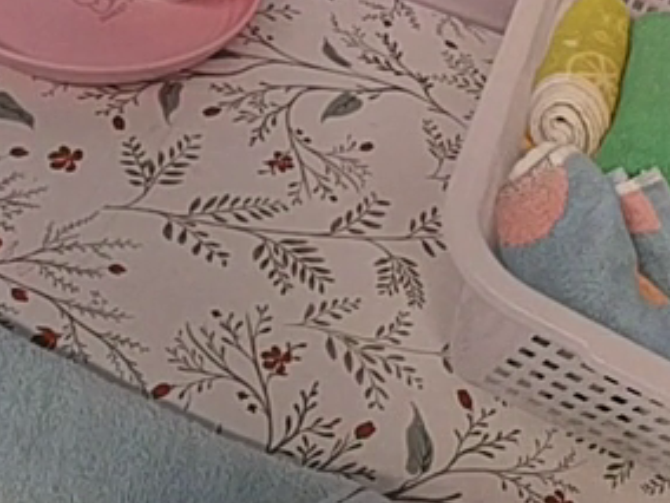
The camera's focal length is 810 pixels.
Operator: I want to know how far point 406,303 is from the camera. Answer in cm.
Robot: 37.2 cm, roughly.
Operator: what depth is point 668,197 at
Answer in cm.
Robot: Approximately 36.8 cm.
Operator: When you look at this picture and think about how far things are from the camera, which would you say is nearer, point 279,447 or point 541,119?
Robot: The nearer one is point 279,447.
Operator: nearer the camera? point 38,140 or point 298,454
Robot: Point 298,454 is in front.
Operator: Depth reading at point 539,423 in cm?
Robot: Estimated at 35.0 cm.
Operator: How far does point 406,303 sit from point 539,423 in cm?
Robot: I get 8.3 cm.
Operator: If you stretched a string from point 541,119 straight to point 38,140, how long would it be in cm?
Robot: roughly 25.7 cm
